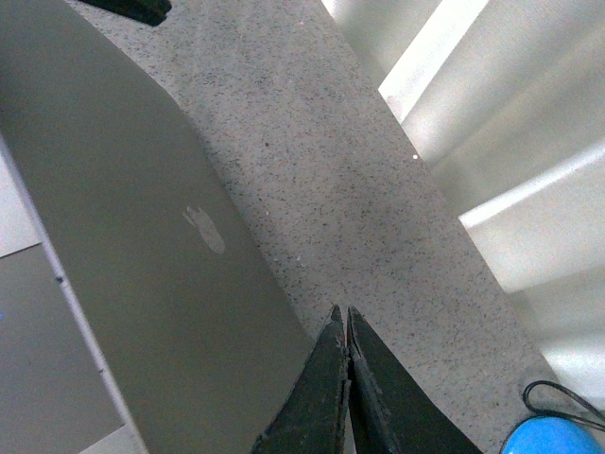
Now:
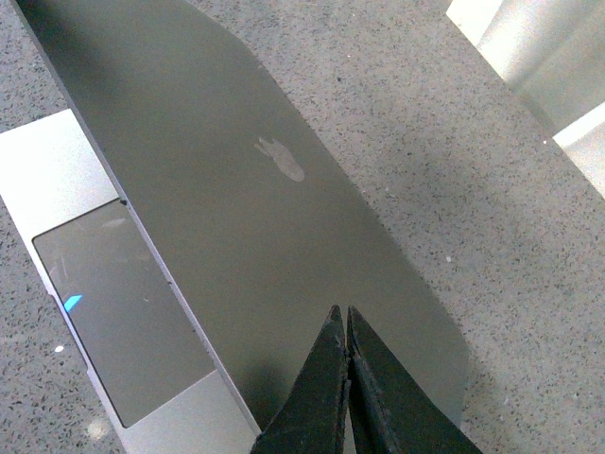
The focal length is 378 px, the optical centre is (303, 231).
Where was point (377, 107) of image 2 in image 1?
[300, 175]
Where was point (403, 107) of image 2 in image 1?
[325, 177]
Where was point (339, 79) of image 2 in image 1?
[267, 144]
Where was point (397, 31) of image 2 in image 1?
[329, 102]
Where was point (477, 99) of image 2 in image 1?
[396, 176]
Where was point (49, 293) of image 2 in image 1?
out of view
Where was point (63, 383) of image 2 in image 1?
out of view
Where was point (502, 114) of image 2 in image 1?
[416, 192]
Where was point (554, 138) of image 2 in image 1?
[459, 218]
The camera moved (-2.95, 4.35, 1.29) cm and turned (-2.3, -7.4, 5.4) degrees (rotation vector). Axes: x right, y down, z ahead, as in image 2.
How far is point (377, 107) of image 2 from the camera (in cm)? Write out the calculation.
Match in image 1: (300, 175)
Lens distortion: small
Corrected for the turn = (300, 175) rotated by (2.3, 7.4, -5.4) degrees = (343, 157)
Disparity in y = 157 − 107 = 50 px
Pixels from centre = 157 − 231 = -74 px
Depth = (focal length × move down − pixels from centre × move ahead) ÷ disparity = (378 × 4.35 − (-74) × 1.29) ÷ 50 = (1644.3 − (-95.46)) ÷ 50 = 1739.76 ÷ 50 = 34.8 cm
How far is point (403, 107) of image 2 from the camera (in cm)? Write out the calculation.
Match in image 1: (325, 177)
Lens distortion: small
Corrected for the turn = (325, 177) rotated by (2.3, 7.4, -5.4) degrees = (369, 156)
Disparity in y = 156 − 107 = 49 px
Pixels from centre = 156 − 231 = -75 px
Depth = (focal length × move down − pixels from centre × move ahead) ÷ disparity = (378 × 4.35 − (-75) × 1.29) ÷ 49 = (1644.3 − (-96.75)) ÷ 49 = 1741.05 ÷ 49 = 35.5 cm
